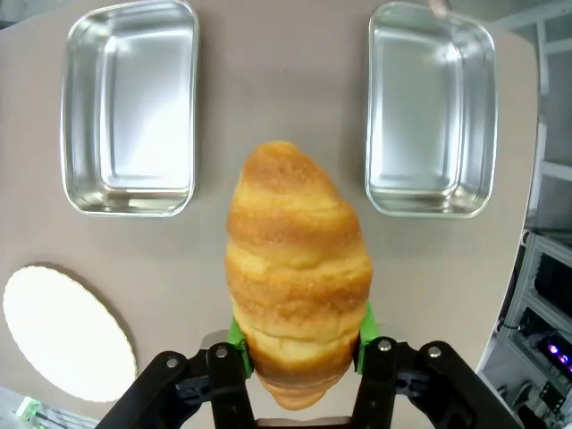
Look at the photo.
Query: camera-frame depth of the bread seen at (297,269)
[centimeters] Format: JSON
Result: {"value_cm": 10.1}
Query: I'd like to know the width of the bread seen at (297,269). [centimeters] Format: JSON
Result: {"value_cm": 5.1}
